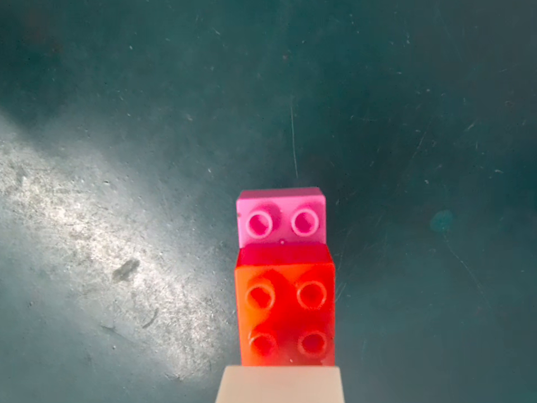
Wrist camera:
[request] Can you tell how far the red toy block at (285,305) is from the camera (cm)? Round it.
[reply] Roughly 13 centimeters.
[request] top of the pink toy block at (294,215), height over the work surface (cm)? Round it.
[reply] It reaches 10 centimeters.
